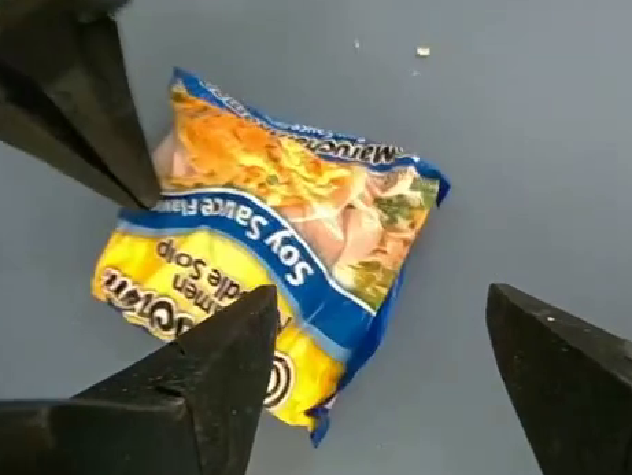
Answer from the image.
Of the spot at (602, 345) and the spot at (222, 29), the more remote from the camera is the spot at (222, 29).
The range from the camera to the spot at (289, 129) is 0.181 meters.
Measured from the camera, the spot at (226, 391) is 0.075 meters away.
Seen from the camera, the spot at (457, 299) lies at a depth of 0.173 meters.
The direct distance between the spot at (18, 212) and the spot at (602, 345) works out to 0.273 meters.
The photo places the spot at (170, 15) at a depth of 0.235 meters.
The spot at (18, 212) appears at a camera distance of 0.248 meters.
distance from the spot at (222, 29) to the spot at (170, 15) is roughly 0.033 meters
